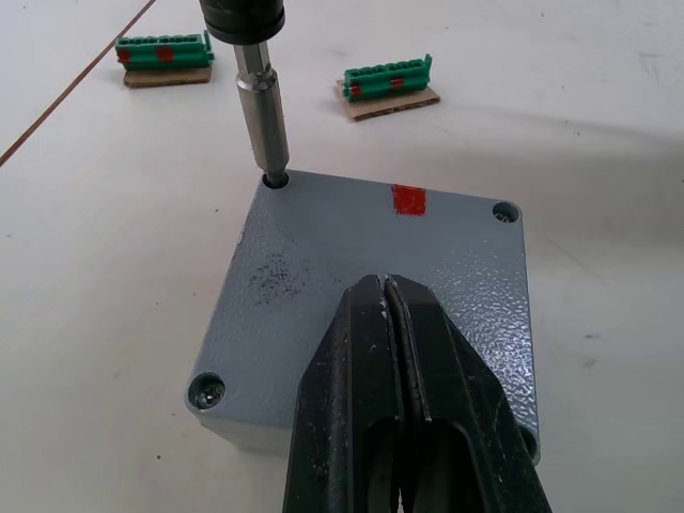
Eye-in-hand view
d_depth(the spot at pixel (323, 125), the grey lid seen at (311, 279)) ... 4.4in.
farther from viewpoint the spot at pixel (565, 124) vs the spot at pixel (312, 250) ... The spot at pixel (565, 124).
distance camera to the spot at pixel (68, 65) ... 9.3in.
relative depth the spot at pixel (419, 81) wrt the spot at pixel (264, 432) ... 5.1in.
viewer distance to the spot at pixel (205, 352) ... 3.8in.
